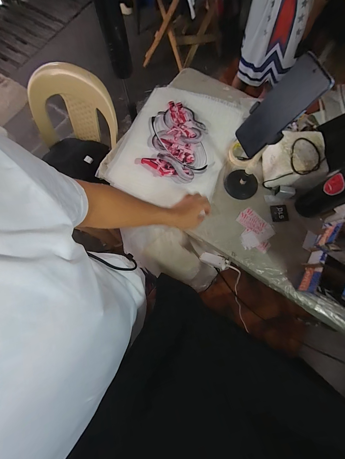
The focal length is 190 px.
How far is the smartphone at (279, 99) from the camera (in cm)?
35.9
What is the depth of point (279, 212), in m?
0.632
